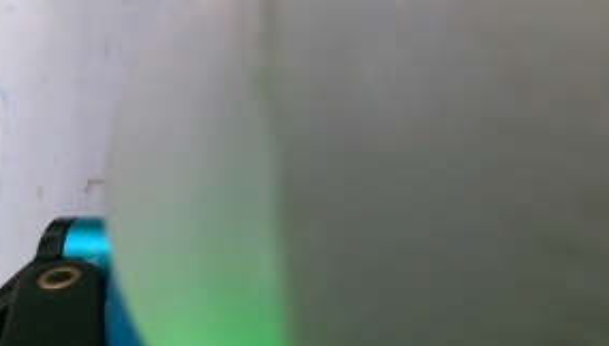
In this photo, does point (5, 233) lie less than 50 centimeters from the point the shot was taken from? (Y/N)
Y.
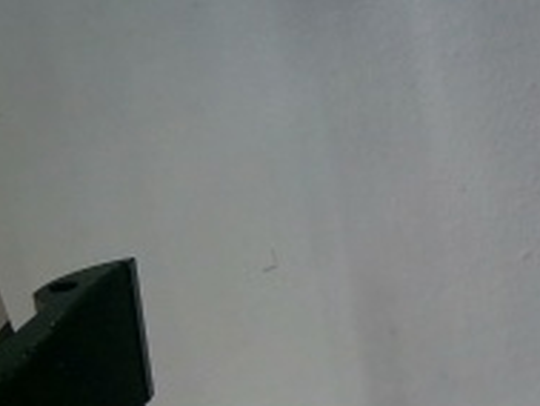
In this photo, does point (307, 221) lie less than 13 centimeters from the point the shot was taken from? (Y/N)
N.
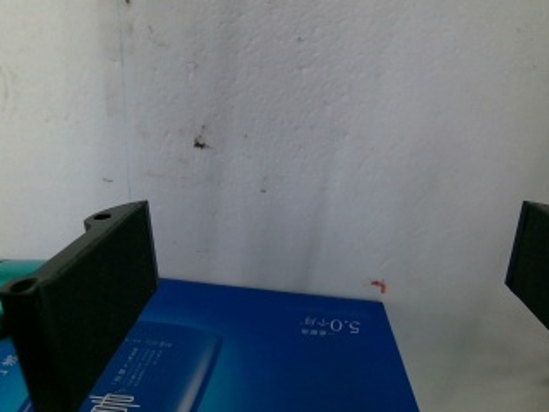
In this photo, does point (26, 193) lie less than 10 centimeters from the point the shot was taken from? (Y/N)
N.
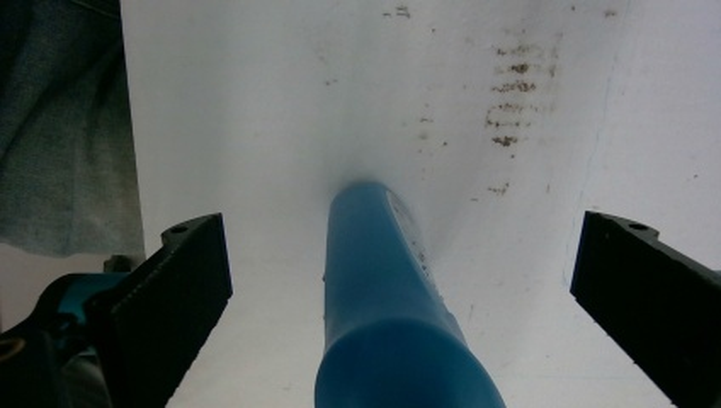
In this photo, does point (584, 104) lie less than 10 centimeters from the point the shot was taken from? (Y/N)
N.
